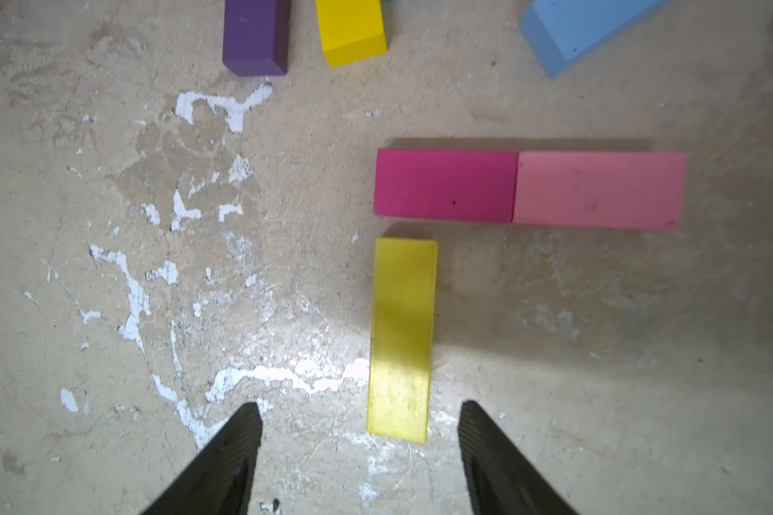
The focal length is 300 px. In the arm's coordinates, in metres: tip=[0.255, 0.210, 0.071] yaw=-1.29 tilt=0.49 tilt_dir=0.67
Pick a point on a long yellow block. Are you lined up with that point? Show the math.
Long yellow block: pixel (402, 339)
Going straight down, the gripper lands at: (377, 361)
Offset right in the image ~ 0.012 m
Offset up in the image ~ 0.011 m
Image right, in the arm's axes = (cos(yaw), sin(yaw)) = (cos(-1.29), sin(-1.29)) = (0.277, -0.961)
Image up, in the arm's axes = (-sin(yaw), cos(yaw)) = (0.961, 0.277)
Move = offset right * image right + offset up * image up = 0.012 * (0.277, -0.961) + 0.011 * (0.961, 0.277) = (0.014, -0.008) m
New position = tip + move = (0.255, 0.210) + (0.014, -0.008) = (0.269, 0.202) m
Length of the move = sqrt(0.014**2 + (-0.008)**2) = 0.016 m
Lined up (within 0.02 m)? 0.016 < 0.02, so yes
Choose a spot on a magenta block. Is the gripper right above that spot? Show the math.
Magenta block: pixel (445, 184)
Going straight down, the gripper lands at: (377, 361)
Offset right in the image ~ 0.029 m
Offset up in the image ~ 0.077 m
Image right, in the arm's axes = (cos(yaw), sin(yaw)) = (cos(-1.29), sin(-1.29)) = (0.277, -0.961)
Image up, in the arm's axes = (-sin(yaw), cos(yaw)) = (0.961, 0.277)
Move = offset right * image right + offset up * image up = 0.029 * (0.277, -0.961) + 0.077 * (0.961, 0.277) = (0.082, -0.007) m
New position = tip + move = (0.255, 0.210) + (0.082, -0.007) = (0.337, 0.203) m
Length of the move = sqrt(0.082**2 + (-0.007)**2) = 0.082 m
Lined up (within 0.02 m)? 0.082 >= 0.02, so no
